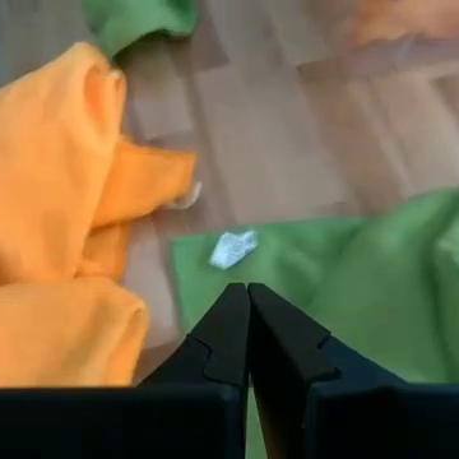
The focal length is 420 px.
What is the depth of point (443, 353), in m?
0.19
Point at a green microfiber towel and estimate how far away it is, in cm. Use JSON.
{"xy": [123, 19], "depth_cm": 29.4}
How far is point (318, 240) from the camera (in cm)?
25.8
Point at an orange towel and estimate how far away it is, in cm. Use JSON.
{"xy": [46, 180], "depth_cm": 24.0}
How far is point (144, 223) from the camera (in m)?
0.28
